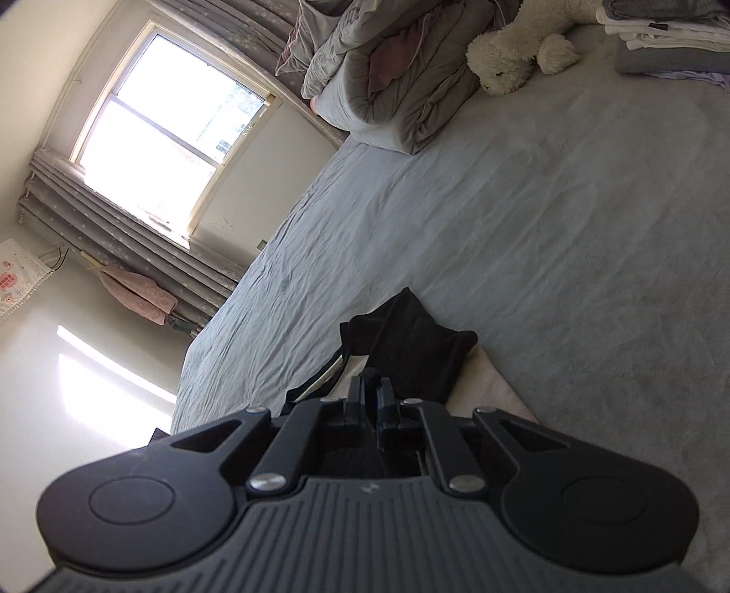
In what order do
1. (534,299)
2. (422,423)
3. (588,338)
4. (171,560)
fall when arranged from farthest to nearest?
(534,299) > (588,338) > (422,423) > (171,560)

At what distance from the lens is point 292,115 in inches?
84.53

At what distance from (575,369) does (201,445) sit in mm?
230

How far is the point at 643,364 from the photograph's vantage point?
0.161 meters

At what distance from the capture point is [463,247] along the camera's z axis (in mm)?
385

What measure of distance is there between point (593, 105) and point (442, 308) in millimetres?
322

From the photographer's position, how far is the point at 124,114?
1.889m

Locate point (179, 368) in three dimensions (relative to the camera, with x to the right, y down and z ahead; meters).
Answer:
(-1.518, 0.529, 2.406)

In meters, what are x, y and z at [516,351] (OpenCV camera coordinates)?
(0.120, 0.039, 0.256)

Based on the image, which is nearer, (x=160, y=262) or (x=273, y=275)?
(x=273, y=275)

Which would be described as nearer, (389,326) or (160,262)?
(389,326)

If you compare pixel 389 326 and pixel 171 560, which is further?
pixel 389 326

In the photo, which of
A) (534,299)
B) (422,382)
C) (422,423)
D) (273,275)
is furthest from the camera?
(273,275)

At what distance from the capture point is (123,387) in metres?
1.887

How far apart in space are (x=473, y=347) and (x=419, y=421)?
21.4 cm

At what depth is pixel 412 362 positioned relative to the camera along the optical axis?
33.5cm

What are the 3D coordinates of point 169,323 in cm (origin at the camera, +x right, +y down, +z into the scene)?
(-162.7, 17.2, 245.5)

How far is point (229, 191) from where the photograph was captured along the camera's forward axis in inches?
92.39

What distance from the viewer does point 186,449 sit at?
6.7 centimetres

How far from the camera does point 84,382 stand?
1639mm

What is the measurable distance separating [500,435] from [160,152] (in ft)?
9.567

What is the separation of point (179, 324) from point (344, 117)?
239.0cm

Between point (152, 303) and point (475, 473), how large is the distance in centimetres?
279.5
